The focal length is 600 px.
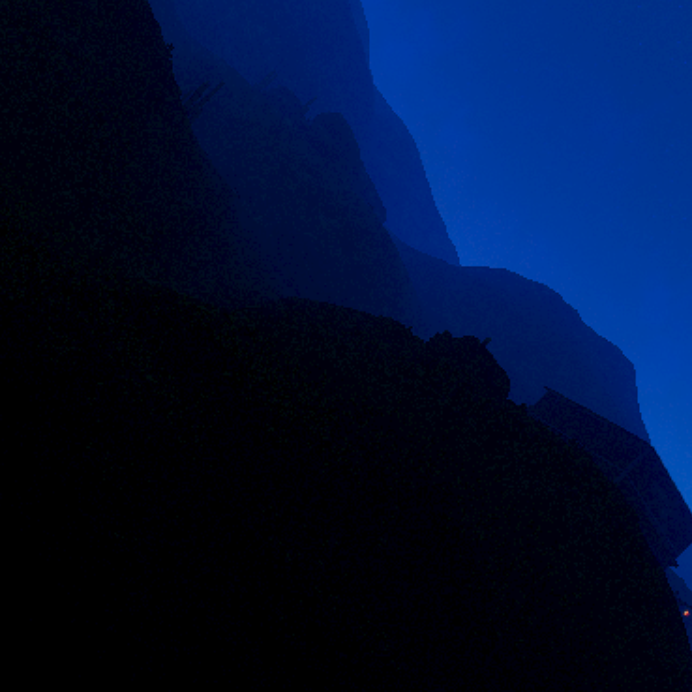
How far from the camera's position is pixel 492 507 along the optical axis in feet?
65.7

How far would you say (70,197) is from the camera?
22382 millimetres

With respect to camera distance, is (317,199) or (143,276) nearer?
(143,276)

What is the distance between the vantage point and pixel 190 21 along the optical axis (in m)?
74.9

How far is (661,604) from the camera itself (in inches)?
814

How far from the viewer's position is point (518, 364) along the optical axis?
75114 millimetres

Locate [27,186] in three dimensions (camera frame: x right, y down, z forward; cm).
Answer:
(-1172, -588, 2050)

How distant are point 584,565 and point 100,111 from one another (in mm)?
24743

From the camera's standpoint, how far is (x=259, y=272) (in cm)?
4462

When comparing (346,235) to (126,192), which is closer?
(126,192)

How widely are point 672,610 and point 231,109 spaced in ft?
177

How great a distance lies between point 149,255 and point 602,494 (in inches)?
820

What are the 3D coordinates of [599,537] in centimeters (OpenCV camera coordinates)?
(808, 612, 2101)

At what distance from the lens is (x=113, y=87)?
24.7m

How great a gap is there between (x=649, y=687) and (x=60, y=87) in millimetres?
28658

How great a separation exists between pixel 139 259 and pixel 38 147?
6.25m

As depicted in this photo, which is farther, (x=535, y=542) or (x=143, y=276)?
(x=143, y=276)

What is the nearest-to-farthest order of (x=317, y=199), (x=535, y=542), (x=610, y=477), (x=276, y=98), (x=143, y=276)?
1. (x=535, y=542)
2. (x=143, y=276)
3. (x=610, y=477)
4. (x=317, y=199)
5. (x=276, y=98)

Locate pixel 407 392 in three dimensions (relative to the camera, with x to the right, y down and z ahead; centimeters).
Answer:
(213, 163, 2258)

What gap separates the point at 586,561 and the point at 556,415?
2312cm

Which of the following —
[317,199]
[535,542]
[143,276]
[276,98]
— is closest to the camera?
[535,542]

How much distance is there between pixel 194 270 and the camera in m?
32.4

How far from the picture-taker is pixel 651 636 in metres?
20.0
